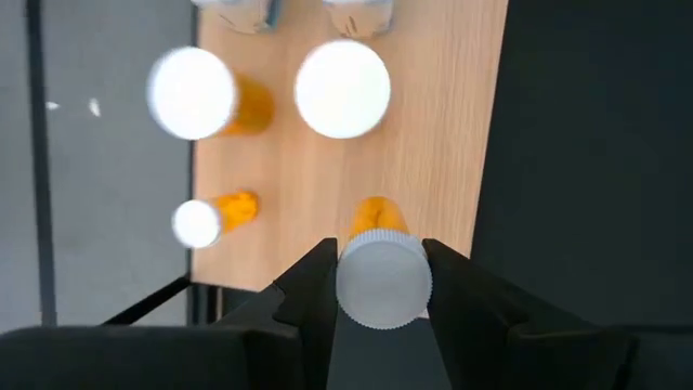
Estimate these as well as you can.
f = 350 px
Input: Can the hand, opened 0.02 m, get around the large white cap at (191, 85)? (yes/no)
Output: No
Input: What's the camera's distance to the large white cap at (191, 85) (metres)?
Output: 0.172
